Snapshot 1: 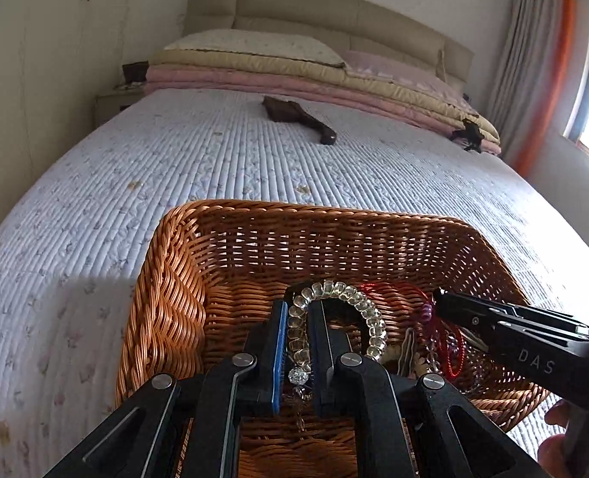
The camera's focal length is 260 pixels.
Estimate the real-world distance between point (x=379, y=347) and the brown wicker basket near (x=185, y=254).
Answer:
Approximately 133 millimetres
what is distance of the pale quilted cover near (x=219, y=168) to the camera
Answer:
Approximately 353 millimetres
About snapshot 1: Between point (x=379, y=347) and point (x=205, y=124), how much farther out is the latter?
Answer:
Approximately 373 millimetres
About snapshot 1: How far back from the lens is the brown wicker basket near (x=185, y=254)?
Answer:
Approximately 169 millimetres
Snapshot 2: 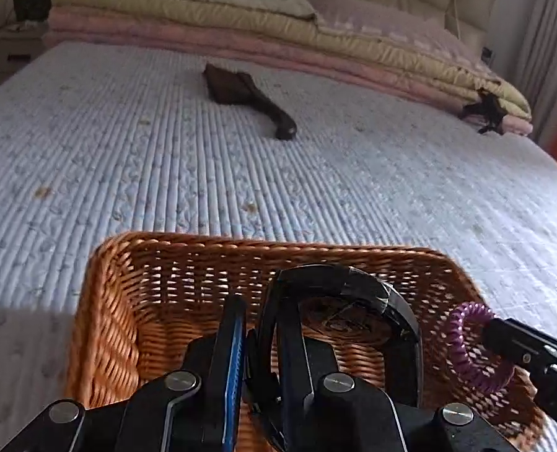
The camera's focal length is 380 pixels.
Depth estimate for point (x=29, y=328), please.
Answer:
Approximately 225 millimetres
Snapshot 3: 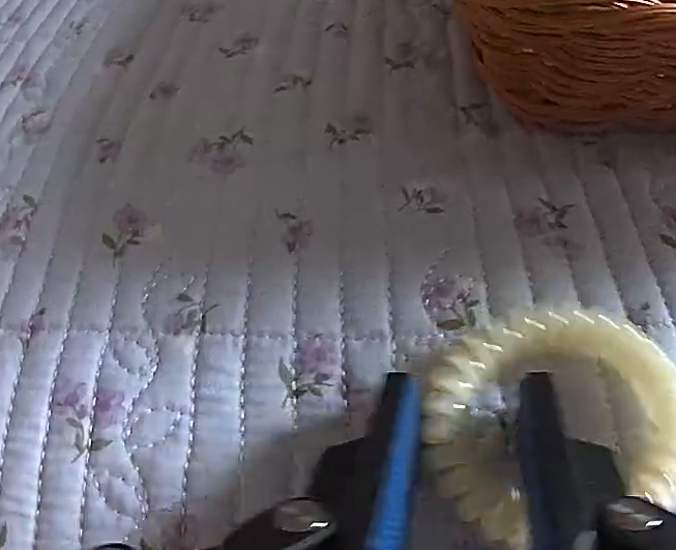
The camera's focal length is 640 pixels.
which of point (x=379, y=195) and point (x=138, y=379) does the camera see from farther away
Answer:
Point (x=379, y=195)
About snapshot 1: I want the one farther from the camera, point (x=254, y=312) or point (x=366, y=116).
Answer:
Point (x=366, y=116)
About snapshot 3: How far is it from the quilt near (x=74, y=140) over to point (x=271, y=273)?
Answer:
Approximately 85 millimetres
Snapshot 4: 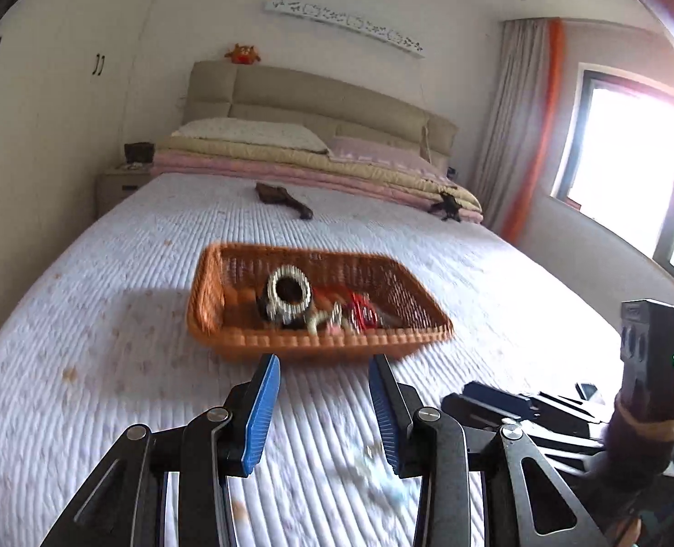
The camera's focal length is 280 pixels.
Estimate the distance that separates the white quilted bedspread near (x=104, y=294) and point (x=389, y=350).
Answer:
Approximately 374 millimetres
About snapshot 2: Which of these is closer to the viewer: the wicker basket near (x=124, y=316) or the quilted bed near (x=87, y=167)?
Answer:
The wicker basket
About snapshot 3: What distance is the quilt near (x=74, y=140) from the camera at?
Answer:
Approximately 184 millimetres
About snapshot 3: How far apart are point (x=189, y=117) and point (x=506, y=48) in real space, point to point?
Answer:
Approximately 96 millimetres
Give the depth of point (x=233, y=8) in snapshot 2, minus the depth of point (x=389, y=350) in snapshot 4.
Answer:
623 millimetres
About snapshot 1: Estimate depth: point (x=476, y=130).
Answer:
Approximately 909 millimetres
